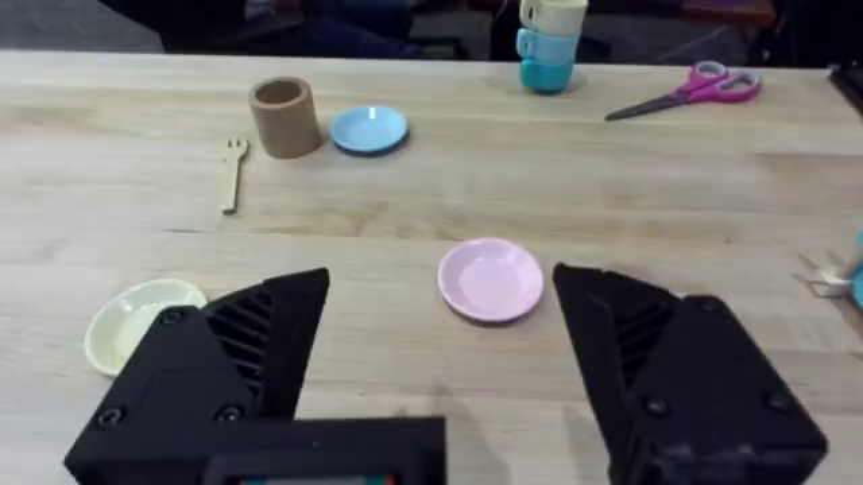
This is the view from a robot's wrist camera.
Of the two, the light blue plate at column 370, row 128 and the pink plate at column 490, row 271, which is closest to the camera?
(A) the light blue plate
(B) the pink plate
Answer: (B) the pink plate
